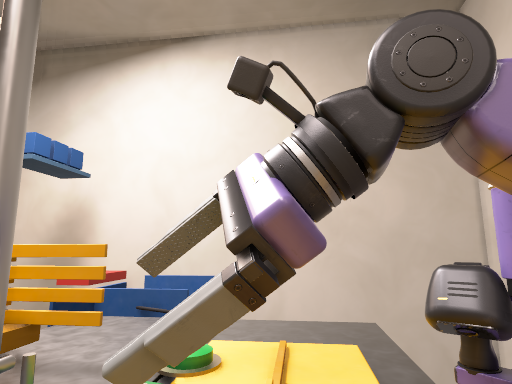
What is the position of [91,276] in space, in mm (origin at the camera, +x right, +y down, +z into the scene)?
(-433, 222, 856)

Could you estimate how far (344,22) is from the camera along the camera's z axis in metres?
2.68

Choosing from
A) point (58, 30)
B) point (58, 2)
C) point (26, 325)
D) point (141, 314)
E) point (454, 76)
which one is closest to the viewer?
point (454, 76)

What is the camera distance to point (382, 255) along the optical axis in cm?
234.0

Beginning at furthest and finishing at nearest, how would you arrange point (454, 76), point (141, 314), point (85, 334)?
1. point (141, 314)
2. point (85, 334)
3. point (454, 76)

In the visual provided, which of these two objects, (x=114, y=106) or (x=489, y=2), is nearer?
(x=489, y=2)

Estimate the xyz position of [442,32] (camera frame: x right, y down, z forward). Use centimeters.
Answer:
(11.2, -9.6, 19.6)

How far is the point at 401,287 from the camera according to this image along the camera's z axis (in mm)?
2289

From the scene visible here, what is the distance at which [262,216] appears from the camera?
18.7cm

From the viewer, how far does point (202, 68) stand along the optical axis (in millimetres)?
2782

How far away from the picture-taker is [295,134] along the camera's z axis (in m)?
0.23

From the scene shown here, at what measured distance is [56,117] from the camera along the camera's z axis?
113.97 inches

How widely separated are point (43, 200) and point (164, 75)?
148.8cm

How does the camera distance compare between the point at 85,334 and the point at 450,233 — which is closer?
the point at 85,334

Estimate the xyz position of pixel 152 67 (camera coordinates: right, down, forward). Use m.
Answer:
(-0.906, -1.090, 2.849)

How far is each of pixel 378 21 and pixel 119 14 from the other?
2075 mm

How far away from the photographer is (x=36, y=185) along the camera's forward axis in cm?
280.9

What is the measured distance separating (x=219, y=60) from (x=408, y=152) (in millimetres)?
1705

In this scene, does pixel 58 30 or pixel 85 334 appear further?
pixel 58 30

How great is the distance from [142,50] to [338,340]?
112.22 inches

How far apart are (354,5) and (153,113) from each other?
1818mm

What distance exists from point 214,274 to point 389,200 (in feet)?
4.66

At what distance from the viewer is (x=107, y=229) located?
8.709 feet
